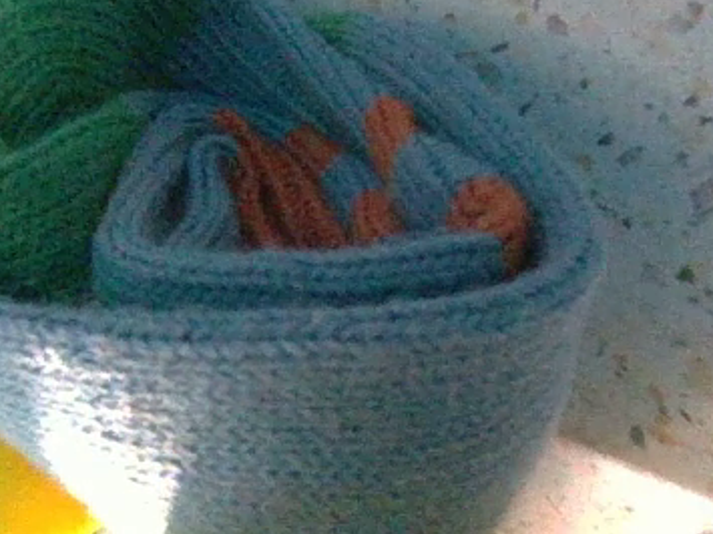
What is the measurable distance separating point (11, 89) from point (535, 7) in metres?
0.059

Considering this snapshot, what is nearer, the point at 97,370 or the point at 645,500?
the point at 97,370

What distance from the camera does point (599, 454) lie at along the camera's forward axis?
105mm

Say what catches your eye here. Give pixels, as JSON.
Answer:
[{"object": "sock", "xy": [189, 249]}]

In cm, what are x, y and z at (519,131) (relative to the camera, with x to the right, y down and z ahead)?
(1.8, -1.5, 8.6)

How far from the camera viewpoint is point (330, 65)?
91 mm

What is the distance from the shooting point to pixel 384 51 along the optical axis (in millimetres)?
92

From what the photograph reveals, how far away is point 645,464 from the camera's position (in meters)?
0.102

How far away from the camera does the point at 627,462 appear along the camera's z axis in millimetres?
103

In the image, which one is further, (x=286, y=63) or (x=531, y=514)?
(x=531, y=514)

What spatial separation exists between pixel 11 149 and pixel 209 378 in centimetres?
4.3

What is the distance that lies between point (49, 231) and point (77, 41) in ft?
0.071

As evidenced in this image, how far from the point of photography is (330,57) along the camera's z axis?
0.299 ft

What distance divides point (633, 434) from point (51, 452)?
72mm

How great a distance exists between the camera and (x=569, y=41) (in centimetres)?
9.1

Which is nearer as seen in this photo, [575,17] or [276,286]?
[276,286]

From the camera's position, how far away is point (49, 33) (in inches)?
3.20

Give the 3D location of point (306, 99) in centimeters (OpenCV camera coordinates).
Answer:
(-0.6, -2.0, 9.2)
